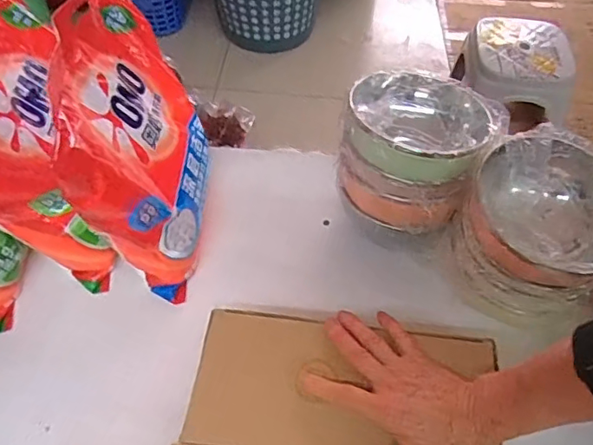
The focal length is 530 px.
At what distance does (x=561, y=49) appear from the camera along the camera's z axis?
4.208 feet

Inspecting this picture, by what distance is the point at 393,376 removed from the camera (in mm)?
461

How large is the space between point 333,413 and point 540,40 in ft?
3.951

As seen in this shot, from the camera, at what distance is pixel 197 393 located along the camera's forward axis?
0.483 metres

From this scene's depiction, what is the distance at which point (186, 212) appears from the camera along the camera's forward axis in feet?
2.092

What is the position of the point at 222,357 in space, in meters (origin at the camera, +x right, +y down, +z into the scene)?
(-0.066, 0.123, 0.502)

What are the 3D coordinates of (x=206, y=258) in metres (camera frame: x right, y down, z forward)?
(-0.111, 0.044, 0.687)

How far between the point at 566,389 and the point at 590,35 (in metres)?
1.803

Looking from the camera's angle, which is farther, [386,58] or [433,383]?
[386,58]

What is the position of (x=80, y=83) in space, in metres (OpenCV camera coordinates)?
(-0.210, -0.137, 0.539)

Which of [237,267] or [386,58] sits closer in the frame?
[237,267]

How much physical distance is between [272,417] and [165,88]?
0.416 m

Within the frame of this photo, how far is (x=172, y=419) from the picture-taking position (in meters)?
0.588

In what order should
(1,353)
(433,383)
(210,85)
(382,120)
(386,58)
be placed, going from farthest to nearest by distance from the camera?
1. (386,58)
2. (210,85)
3. (1,353)
4. (382,120)
5. (433,383)

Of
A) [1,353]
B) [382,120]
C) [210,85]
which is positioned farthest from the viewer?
[210,85]

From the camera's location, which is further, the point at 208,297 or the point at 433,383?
the point at 208,297

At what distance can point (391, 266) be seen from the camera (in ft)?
2.280

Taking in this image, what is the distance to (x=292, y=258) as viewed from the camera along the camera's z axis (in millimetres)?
698

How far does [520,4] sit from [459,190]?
1637mm

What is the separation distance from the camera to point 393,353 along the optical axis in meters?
0.485

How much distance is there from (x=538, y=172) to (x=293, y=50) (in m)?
1.405

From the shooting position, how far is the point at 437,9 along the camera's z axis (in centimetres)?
186.6

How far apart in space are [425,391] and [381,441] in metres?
0.056
